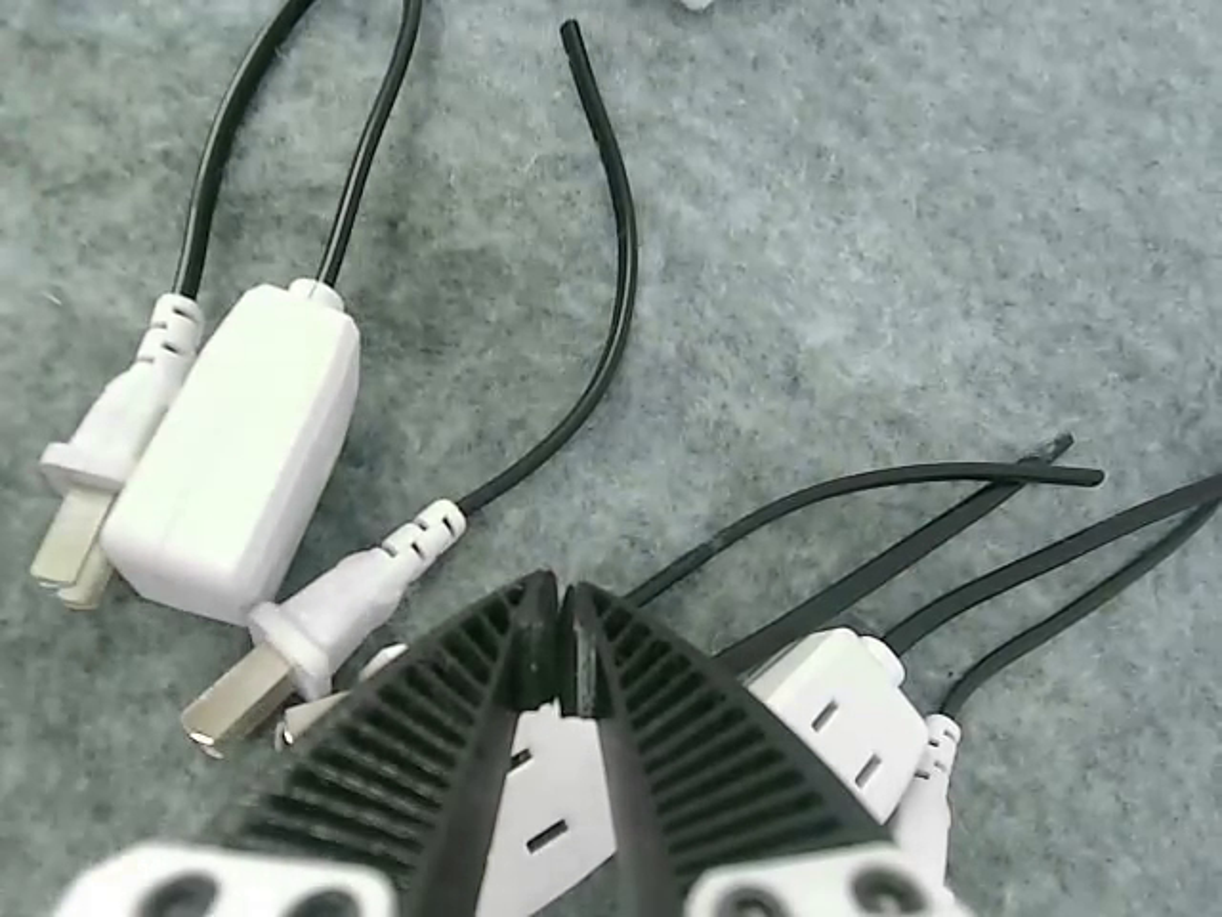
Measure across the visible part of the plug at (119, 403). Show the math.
True size ≈ 5.1 cm
Opposite edges: (47, 587), (161, 297)
Apparent size = sqrt((161 - 47)^2 + (587 - 297)^2) = 312 px
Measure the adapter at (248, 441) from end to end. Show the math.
True size ≈ 5.6 cm
Opposite edges: (167, 604), (326, 286)
Apparent size = sqrt((326 - 167)^2 + (604 - 286)^2) = 356 px
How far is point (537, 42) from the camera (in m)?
0.198
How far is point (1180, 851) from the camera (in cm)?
18.4
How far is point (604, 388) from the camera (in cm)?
17.5
